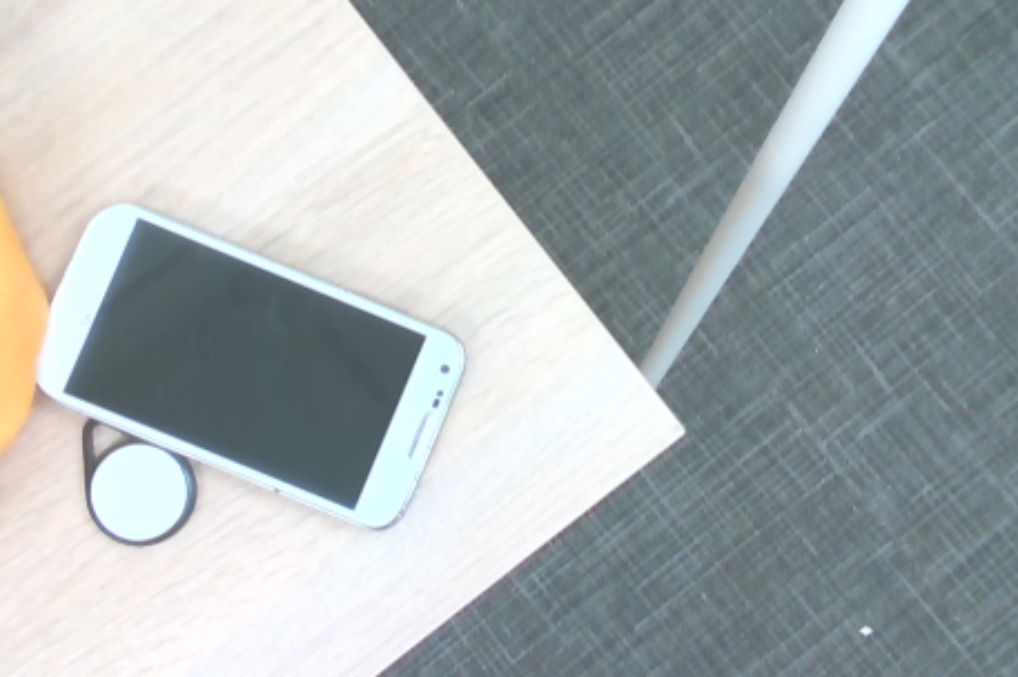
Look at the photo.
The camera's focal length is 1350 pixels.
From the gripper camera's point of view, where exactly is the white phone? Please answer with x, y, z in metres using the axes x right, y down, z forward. (-0.094, 0.008, 0.428)
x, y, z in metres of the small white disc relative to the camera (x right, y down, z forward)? (-0.115, 0.055, 0.429)
